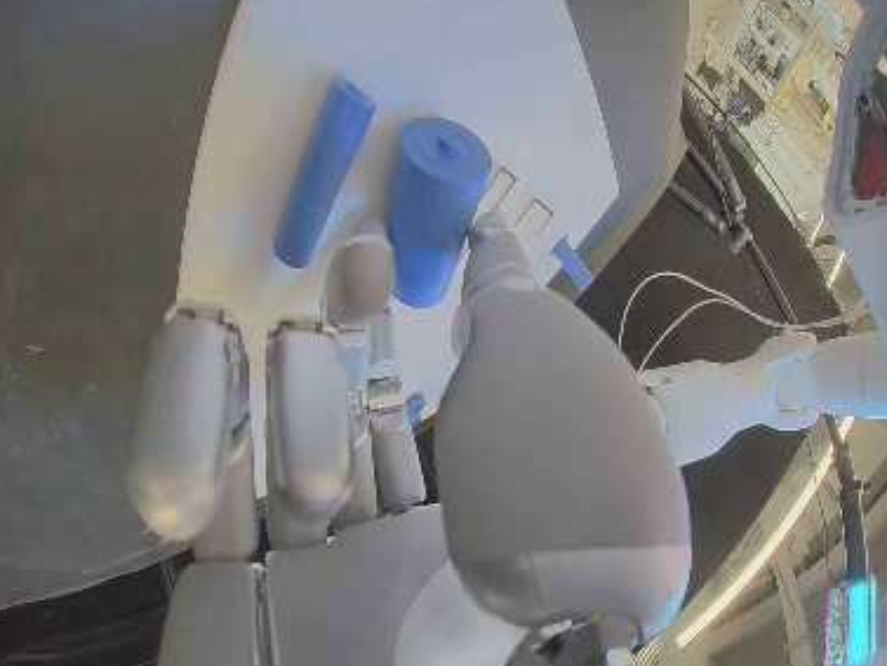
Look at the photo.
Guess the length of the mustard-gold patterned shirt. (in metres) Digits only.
No mustard-gold patterned shirt in this image
